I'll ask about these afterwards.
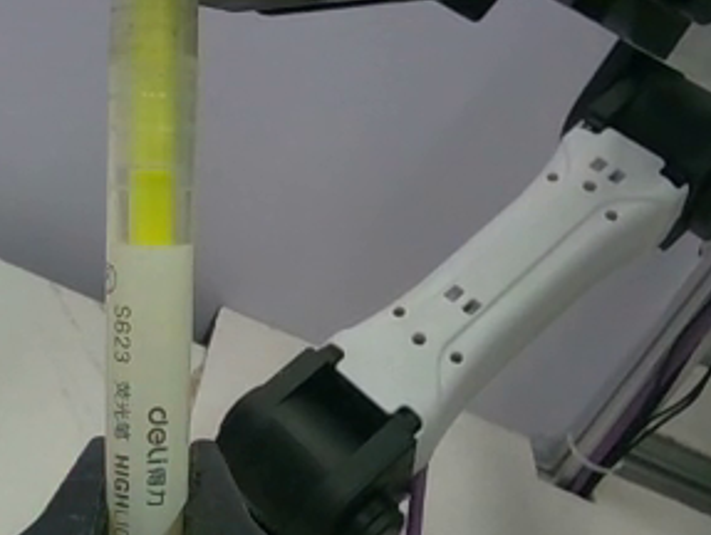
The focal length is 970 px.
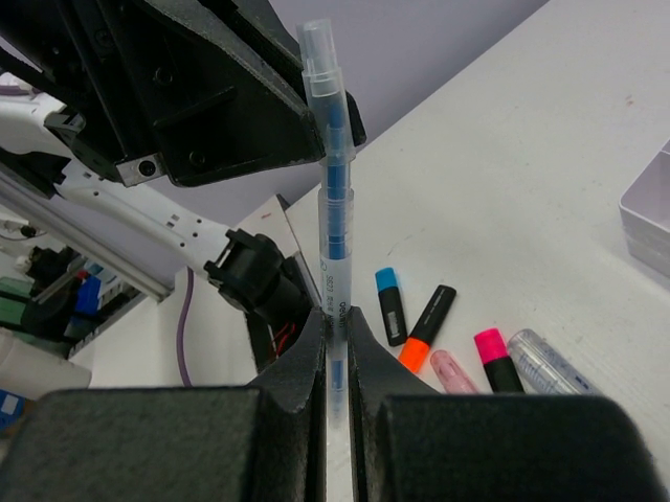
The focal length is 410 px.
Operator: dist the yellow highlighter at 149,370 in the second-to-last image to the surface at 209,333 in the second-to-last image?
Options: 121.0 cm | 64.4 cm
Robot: 64.4 cm
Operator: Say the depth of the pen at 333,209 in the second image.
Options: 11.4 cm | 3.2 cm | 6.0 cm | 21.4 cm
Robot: 11.4 cm
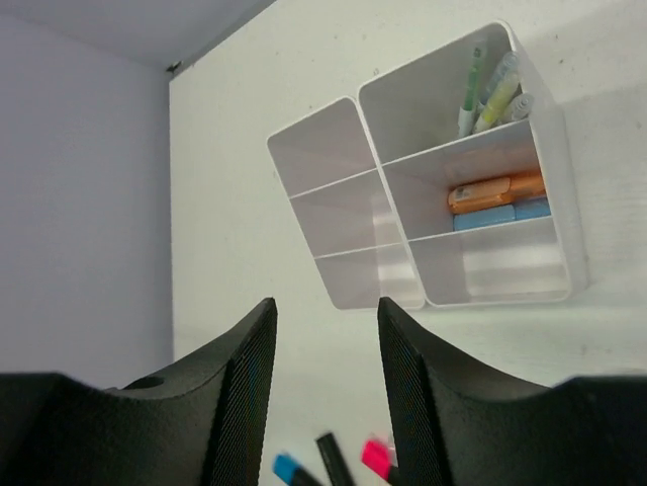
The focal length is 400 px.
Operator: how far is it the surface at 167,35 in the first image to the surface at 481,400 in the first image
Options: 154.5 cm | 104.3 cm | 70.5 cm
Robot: 70.5 cm
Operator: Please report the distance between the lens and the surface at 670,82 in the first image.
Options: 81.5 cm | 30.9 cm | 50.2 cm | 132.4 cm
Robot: 50.2 cm
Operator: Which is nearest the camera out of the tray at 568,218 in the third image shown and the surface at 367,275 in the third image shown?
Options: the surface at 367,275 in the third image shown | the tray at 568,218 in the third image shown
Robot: the tray at 568,218 in the third image shown
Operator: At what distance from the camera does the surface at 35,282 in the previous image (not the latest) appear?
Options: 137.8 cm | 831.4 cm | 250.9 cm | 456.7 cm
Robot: 137.8 cm
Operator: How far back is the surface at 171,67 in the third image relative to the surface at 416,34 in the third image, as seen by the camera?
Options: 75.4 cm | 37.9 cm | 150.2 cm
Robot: 37.9 cm
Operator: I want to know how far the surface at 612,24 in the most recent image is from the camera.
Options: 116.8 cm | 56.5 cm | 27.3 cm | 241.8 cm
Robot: 27.3 cm
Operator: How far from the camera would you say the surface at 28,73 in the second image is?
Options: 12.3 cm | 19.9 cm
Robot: 19.9 cm
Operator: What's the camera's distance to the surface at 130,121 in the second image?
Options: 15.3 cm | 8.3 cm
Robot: 15.3 cm
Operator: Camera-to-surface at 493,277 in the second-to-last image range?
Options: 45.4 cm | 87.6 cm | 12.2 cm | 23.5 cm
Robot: 45.4 cm
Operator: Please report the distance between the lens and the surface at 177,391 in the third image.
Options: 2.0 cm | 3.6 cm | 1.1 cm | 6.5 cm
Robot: 6.5 cm
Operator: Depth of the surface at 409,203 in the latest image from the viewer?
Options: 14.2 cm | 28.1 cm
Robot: 28.1 cm
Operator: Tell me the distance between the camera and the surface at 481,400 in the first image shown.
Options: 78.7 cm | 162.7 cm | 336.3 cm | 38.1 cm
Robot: 78.7 cm
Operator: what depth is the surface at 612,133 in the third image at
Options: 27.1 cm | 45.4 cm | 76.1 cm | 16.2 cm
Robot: 27.1 cm
